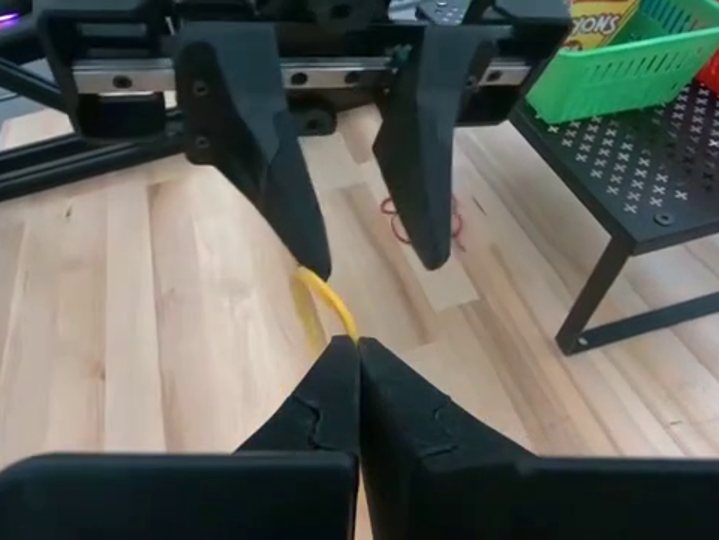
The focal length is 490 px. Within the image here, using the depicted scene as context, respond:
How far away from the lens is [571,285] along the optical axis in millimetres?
423

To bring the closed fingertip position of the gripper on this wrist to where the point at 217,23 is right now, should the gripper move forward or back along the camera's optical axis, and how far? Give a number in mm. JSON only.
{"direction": "forward", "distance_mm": 26}

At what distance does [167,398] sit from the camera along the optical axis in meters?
0.368

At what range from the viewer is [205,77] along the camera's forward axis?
0.478 ft

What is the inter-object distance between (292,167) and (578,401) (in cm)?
30.6

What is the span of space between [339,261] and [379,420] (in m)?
0.371

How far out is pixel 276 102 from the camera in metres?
0.145

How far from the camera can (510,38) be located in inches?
7.32

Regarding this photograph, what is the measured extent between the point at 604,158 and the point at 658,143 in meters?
0.037

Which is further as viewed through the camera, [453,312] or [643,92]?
[453,312]

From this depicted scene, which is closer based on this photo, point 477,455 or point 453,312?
point 477,455

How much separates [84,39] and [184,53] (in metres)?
0.038

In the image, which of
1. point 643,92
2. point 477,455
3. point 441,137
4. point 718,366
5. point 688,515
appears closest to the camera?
point 688,515

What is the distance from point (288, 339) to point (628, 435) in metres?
0.253

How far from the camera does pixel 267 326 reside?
40.7 cm

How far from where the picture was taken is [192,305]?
42.3 cm

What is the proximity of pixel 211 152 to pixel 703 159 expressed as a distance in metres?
0.294

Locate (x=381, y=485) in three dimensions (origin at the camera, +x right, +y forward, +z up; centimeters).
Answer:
(0.3, 8.1, -3.6)

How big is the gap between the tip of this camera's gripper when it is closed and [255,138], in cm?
7.3

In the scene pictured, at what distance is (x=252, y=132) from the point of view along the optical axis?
14.1 centimetres

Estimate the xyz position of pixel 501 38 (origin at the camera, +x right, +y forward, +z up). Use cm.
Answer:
(5.2, 18.4, 8.5)

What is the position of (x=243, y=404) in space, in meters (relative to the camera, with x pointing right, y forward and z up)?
(-0.090, 0.364, -0.103)

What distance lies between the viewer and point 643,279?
0.425 m

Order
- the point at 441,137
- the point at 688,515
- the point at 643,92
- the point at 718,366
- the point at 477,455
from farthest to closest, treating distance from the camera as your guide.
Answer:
the point at 718,366 > the point at 643,92 > the point at 441,137 > the point at 477,455 > the point at 688,515

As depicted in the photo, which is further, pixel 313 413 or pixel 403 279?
pixel 403 279

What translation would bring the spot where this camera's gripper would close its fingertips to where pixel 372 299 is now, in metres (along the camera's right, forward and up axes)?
(0.009, 0.312, -0.006)

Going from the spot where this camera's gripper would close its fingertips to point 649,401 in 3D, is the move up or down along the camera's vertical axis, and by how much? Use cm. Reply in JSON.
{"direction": "down", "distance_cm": 7.3}
